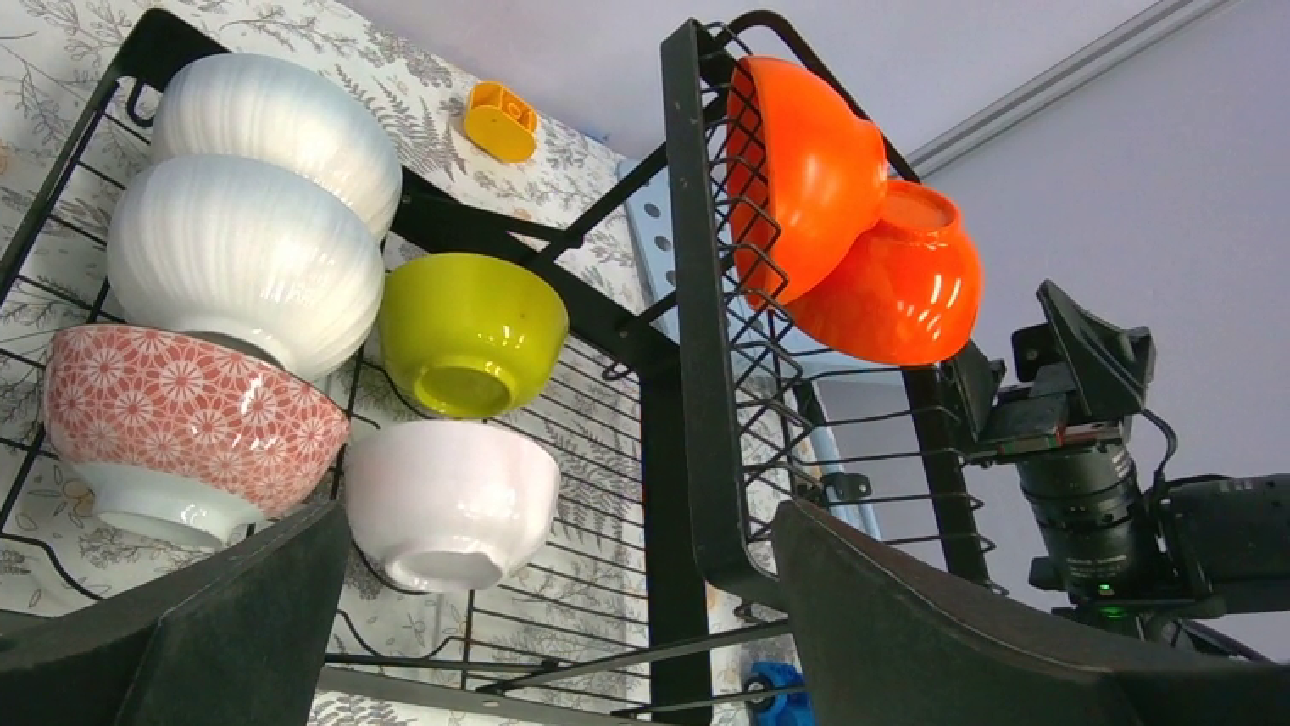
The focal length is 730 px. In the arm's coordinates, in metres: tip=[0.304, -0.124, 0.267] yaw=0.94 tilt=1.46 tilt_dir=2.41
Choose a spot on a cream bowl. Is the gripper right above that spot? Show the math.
Cream bowl: pixel (453, 482)
Where the gripper would land: (166, 689)
Gap right in the picture ≈ 0.067 m
Gap up in the picture ≈ 0.084 m
Picture right, in the arm's axes = (cos(yaw), sin(yaw)) = (cos(0.94), sin(0.94)) = (0.590, 0.808)
Picture up, in the arm's axes = (-sin(yaw), cos(yaw)) = (-0.808, 0.590)
Move = gap right × picture right + gap up × picture up = 0.067 × (0.590, 0.808) + 0.084 × (-0.808, 0.590) = (-0.028, 0.104) m
New position = tip + move = (0.304, -0.124) + (-0.028, 0.104) = (0.276, -0.020) m
Distance to move = √((-0.028)² + 0.104²) = 0.108 m
Lined up (within 0.02 m)? 0.108 ≥ 0.02, so no
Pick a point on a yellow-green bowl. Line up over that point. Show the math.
Yellow-green bowl: pixel (473, 323)
Where the gripper would land: (166, 689)
Gap right in the picture ≈ 0.071 m
Gap up in the picture ≈ 0.177 m
Picture right, in the arm's axes = (cos(yaw), sin(yaw)) = (cos(0.94), sin(0.94)) = (0.590, 0.808)
Picture up, in the arm's axes = (-sin(yaw), cos(yaw)) = (-0.808, 0.590)
Move = gap right × picture right + gap up × picture up = 0.071 × (0.590, 0.808) + 0.177 × (-0.808, 0.590) = (-0.101, 0.162) m
New position = tip + move = (0.304, -0.124) + (-0.101, 0.162) = (0.203, 0.038) m
Distance to move = √((-0.101)² + 0.162²) = 0.191 m
Already lined up (within 0.02 m)? 0.191 ≥ 0.02, so no
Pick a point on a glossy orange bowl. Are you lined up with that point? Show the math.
Glossy orange bowl: pixel (887, 312)
Where the gripper would land: (166, 689)
Gap right in the picture ≈ 0.209 m
Gap up in the picture ≈ 0.168 m
Picture right, in the arm's axes = (cos(yaw), sin(yaw)) = (cos(0.94), sin(0.94)) = (0.590, 0.808)
Picture up, in the arm's axes = (-sin(yaw), cos(yaw)) = (-0.808, 0.590)
Move = gap right × picture right + gap up × picture up = 0.209 × (0.590, 0.808) + 0.168 × (-0.808, 0.590) = (-0.012, 0.268) m
New position = tip + move = (0.304, -0.124) + (-0.012, 0.268) = (0.292, 0.144) m
Distance to move = √((-0.012)² + 0.268²) = 0.268 m
Lined up (within 0.02 m)? 0.268 ≥ 0.02, so no
